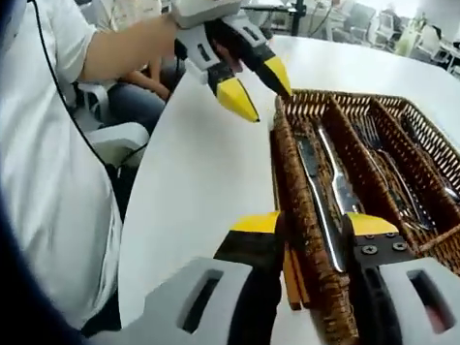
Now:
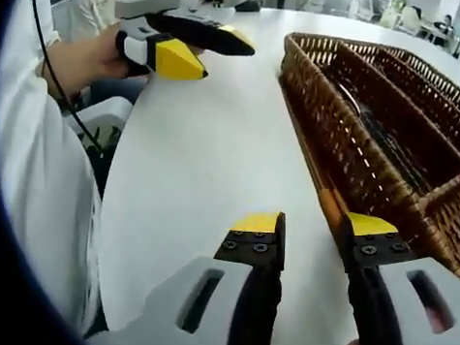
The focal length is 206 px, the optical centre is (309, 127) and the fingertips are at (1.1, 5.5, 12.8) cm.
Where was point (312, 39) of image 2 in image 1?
[304, 94]
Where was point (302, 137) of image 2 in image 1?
[277, 197]
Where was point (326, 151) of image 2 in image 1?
[294, 216]
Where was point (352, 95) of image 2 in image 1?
[333, 155]
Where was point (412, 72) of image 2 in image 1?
[399, 129]
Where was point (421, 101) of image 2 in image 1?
[406, 159]
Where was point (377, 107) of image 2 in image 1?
[353, 171]
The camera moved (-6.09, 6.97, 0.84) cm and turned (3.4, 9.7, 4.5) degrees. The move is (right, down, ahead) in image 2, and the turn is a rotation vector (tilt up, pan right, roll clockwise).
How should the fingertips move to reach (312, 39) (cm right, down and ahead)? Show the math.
Same point in image 1: (304, 94)
Lens distortion: too large to triangulate
Depth by eye ≈ 27.0 cm
Right of the camera ≈ 0.4 cm
Down from the camera ≈ -12.3 cm
Offset = (right, down, depth) - fingertips = (0.4, -12.3, 27.0) - (1.1, 5.5, 12.8) = (-0.7, -17.8, 14.2) cm
Is that point where the fingertips would close? no
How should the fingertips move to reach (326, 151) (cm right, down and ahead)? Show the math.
Same point in image 1: (294, 216)
Lens distortion: too large to triangulate
Depth by eye ≈ 16.6 cm
Right of the camera = (x - centre x) × depth / focal length = (326 - 309) × 16.6 / 206 = 1.4 cm
Down from the camera = (y - centre y) × depth / focal length = (151 - 127) × 16.6 / 206 = 1.9 cm
Offset = (right, down, depth) - fingertips = (1.4, 1.9, 16.6) - (1.1, 5.5, 12.8) = (0.3, -3.6, 3.8) cm
Is that point where the fingertips would close? no
